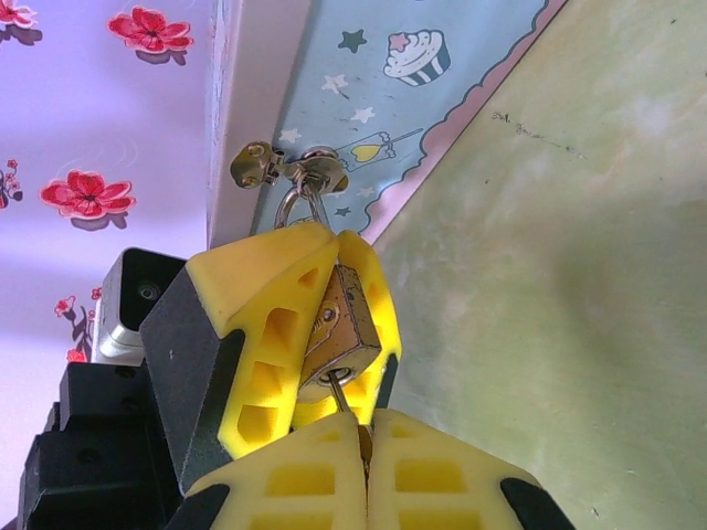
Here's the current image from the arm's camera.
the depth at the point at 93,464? ~4.4 inches
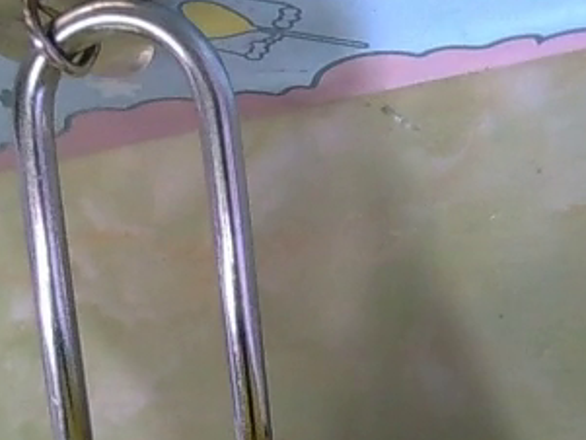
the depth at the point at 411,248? ~4.1 inches
